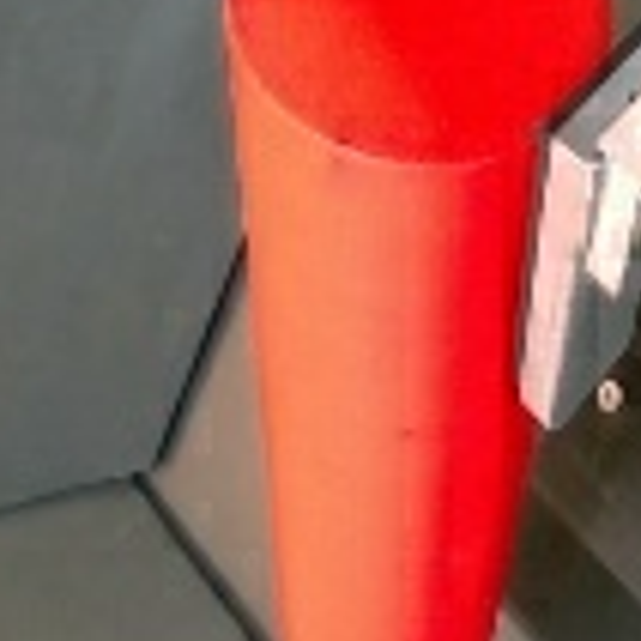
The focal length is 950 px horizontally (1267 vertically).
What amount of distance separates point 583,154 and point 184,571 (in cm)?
43.8

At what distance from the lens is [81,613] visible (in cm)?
50.7

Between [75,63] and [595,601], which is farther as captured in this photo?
[75,63]

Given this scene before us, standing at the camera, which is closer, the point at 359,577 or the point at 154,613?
the point at 359,577

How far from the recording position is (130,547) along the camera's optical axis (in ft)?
1.72

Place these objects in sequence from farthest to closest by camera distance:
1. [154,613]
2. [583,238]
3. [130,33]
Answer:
[154,613] > [130,33] > [583,238]

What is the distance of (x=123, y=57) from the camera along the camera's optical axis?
1.525 ft

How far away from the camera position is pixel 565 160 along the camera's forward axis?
0.346 feet

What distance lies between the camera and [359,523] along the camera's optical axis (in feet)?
0.52

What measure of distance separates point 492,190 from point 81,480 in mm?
457

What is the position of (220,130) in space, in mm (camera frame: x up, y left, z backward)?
(70, 48, -476)

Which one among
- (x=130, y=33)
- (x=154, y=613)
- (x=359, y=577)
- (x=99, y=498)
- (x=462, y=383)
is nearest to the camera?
(x=462, y=383)

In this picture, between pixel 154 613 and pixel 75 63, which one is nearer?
pixel 75 63

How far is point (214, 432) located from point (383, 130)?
412 millimetres

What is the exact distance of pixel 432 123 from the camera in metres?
0.11

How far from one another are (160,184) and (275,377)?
0.35m

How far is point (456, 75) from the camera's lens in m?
0.12

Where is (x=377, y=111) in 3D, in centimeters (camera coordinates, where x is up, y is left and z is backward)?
(1.8, -0.7, -11.2)

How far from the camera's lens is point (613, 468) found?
38.1 centimetres

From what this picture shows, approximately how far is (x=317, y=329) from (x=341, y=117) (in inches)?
1.13

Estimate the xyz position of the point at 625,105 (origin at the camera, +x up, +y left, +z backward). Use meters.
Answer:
(0.018, -0.035, -0.106)

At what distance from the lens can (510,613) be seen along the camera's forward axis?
37.7 cm

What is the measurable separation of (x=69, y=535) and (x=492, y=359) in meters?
0.44
